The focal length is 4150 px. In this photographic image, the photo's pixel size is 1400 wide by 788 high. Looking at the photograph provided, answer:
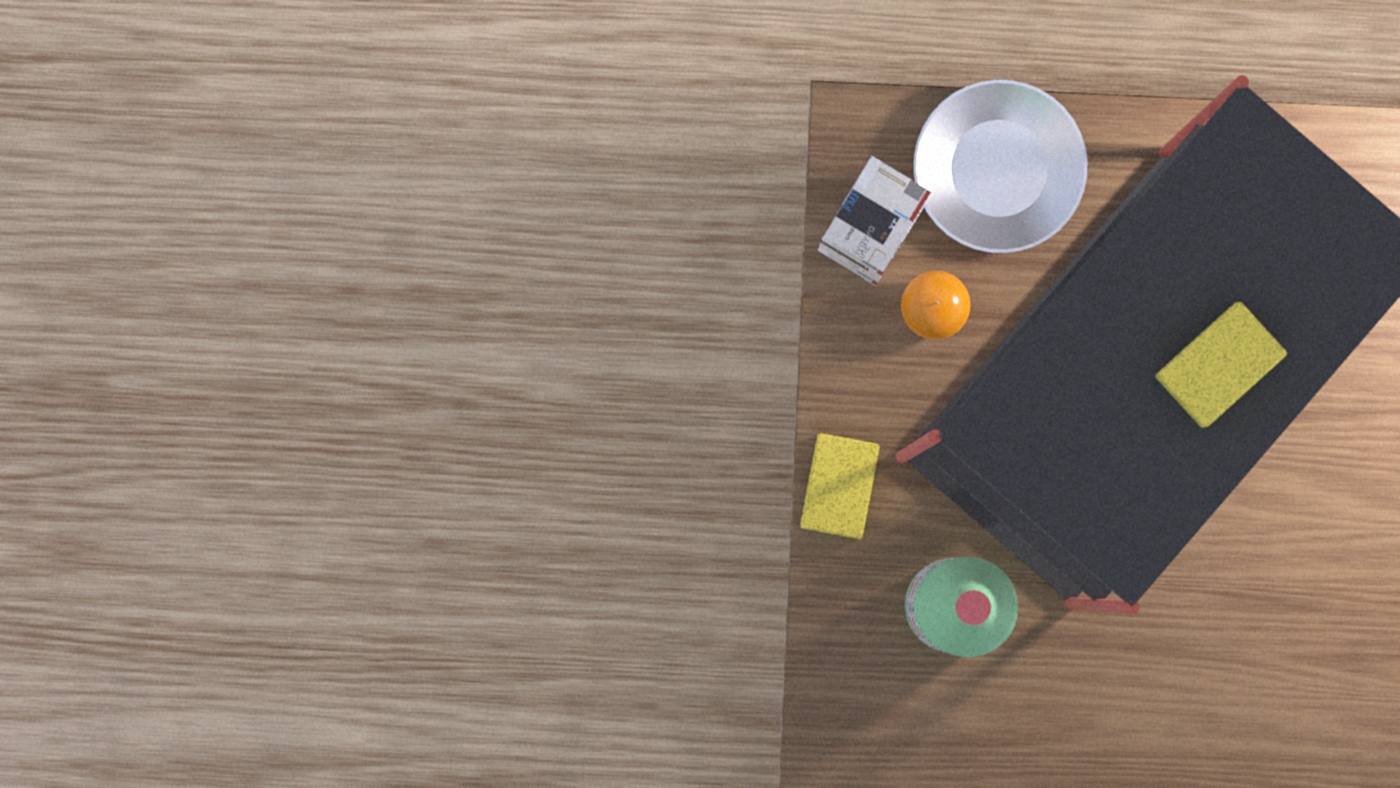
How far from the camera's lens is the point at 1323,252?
10.947 feet

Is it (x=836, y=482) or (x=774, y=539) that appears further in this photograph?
(x=774, y=539)

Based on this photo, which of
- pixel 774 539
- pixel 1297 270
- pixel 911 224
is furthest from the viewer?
pixel 774 539

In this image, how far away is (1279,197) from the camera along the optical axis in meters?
3.339

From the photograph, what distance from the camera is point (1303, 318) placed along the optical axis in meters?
3.334

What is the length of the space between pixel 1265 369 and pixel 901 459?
0.584 m

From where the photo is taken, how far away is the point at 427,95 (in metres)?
4.550

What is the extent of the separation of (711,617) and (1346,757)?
88.4cm

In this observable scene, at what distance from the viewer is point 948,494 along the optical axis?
3872 mm

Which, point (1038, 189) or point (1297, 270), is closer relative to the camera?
point (1297, 270)

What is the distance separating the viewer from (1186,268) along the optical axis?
3.336 metres

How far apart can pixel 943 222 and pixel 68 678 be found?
1215 millimetres

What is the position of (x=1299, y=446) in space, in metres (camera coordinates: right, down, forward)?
(0.562, 0.049, 3.887)

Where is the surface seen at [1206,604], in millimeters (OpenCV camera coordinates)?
(474, 197, 3881)

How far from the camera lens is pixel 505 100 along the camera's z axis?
4549 millimetres

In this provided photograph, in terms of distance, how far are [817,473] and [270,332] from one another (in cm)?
90.2

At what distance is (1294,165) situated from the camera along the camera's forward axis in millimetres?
3340
